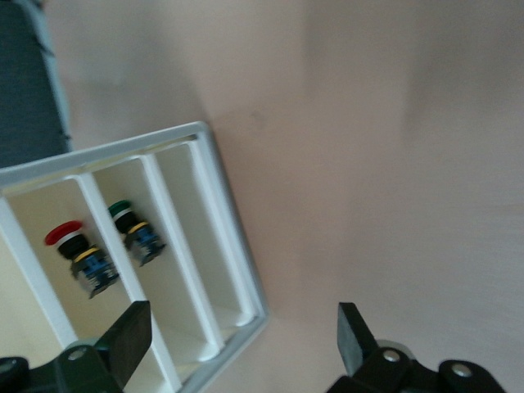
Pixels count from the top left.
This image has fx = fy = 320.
> The screw at (459, 368): nearer than 5 cm to the end effector's fingertips?
no
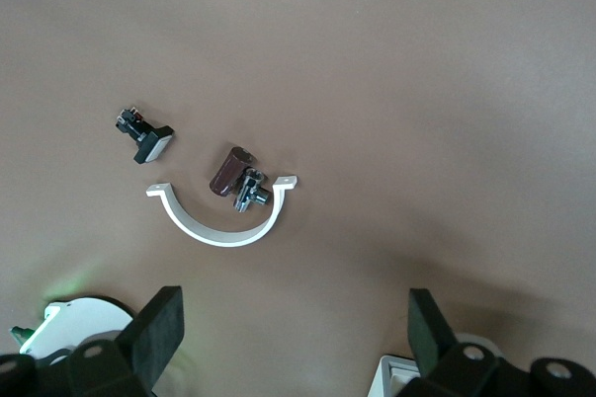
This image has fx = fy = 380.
> The screw at (556, 369): nearer than 6 cm to the end effector's fingertips?
no
